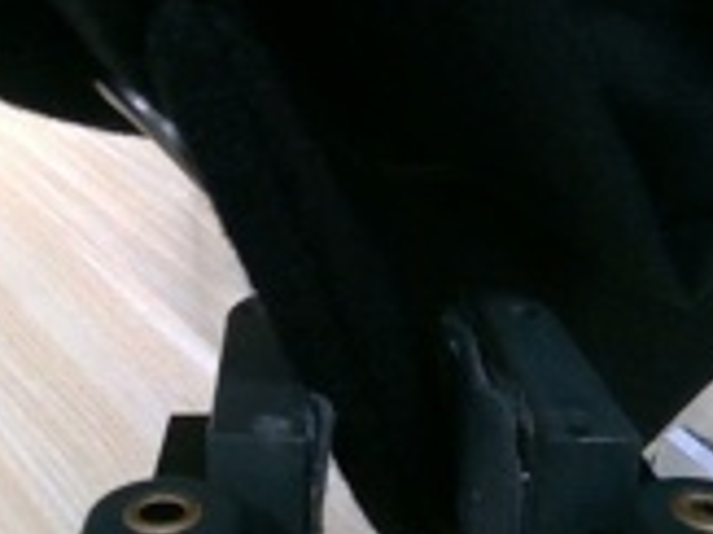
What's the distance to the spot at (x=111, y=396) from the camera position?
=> about 24.6 centimetres
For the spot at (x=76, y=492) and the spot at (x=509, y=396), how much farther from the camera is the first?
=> about 14.7 centimetres
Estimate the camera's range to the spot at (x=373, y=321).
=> about 8.5 centimetres
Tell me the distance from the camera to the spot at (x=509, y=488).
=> about 7.9 centimetres
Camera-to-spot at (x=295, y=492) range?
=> about 7.6 centimetres
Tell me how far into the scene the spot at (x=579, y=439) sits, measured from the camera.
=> about 7.5 centimetres
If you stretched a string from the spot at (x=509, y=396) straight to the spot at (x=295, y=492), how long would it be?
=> about 2.1 centimetres
